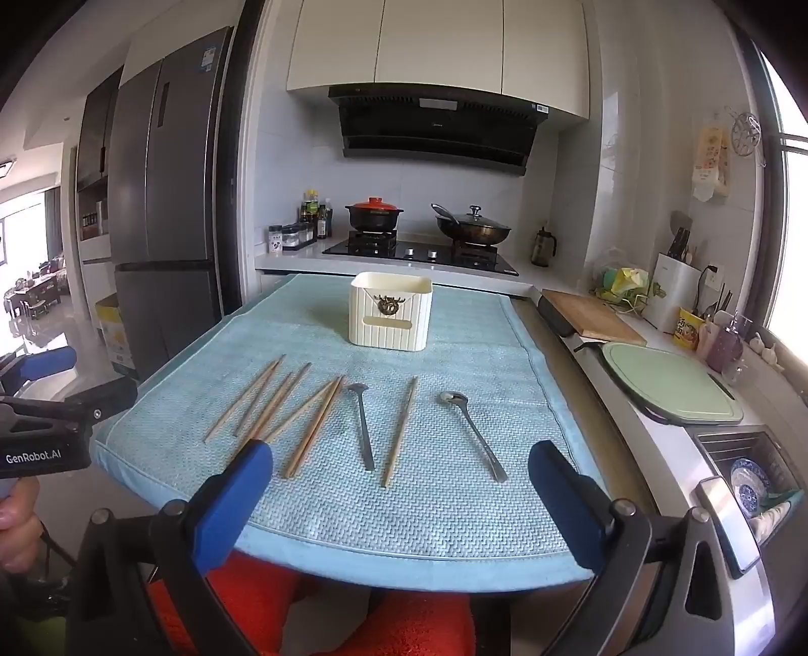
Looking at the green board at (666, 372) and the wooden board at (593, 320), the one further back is the wooden board.
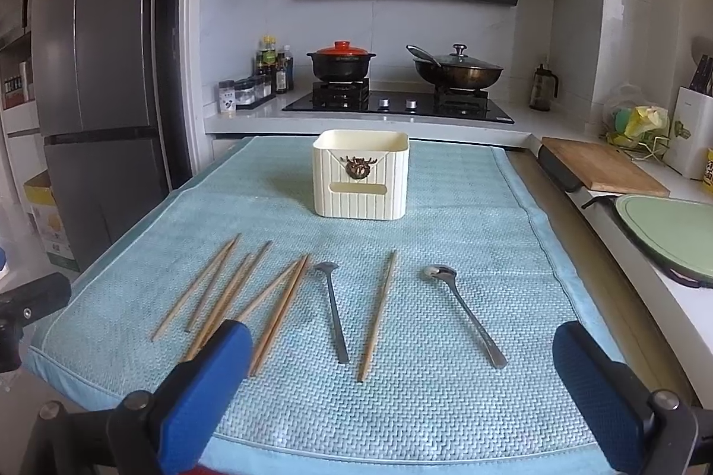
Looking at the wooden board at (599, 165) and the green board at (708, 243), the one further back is the wooden board.
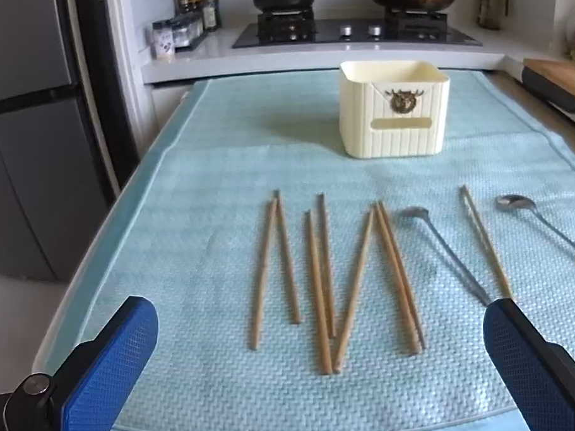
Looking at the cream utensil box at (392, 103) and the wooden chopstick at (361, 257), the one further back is the cream utensil box.
